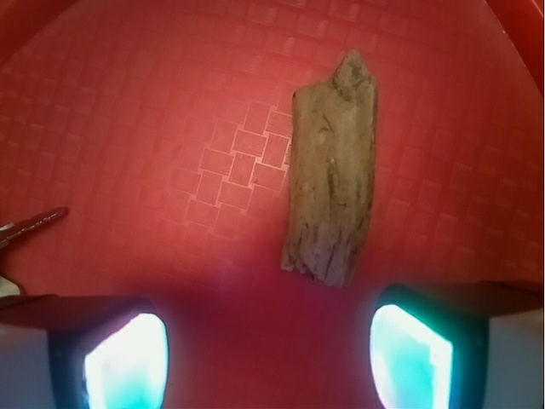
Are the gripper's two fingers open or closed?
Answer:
Open
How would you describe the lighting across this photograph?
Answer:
Dim and uneven, with bright glare at the bottom
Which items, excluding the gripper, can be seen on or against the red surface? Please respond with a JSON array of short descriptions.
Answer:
["piece of weathered wood", "thin pointed object at the left edge", "partly visible pale object at the left edge"]
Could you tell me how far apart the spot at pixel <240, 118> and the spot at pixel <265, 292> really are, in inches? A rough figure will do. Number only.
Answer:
2
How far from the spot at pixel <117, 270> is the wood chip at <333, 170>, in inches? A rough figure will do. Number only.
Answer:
3
